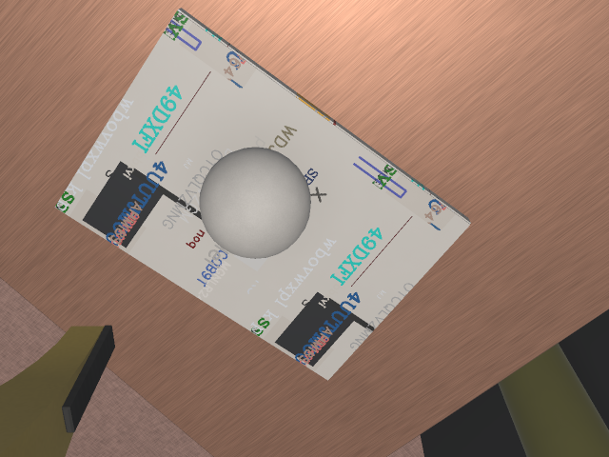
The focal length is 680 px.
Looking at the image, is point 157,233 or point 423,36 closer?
point 423,36

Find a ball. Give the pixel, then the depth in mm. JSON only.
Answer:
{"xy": [255, 203], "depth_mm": 400}

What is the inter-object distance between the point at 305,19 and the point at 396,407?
314 mm

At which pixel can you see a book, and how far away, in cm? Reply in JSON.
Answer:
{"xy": [348, 180], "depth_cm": 46.7}

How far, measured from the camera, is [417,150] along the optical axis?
18.44 inches

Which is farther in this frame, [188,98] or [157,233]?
[157,233]

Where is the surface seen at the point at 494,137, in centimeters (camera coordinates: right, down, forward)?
(13.0, -6.2, 46.3)

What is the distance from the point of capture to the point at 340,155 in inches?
18.10

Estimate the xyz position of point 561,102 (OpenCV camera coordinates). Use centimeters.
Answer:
(17.1, -8.4, 45.3)

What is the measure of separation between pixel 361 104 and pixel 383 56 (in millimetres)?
34

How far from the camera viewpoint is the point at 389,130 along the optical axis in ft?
1.520

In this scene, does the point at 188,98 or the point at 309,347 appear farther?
the point at 309,347

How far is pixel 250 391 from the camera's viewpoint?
1.810ft

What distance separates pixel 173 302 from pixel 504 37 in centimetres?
30.4

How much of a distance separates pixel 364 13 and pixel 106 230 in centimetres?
23.5

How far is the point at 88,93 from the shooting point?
0.458 metres

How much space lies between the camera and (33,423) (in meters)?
0.103

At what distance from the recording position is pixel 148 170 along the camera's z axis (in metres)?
0.468

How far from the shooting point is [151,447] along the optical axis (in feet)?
4.486
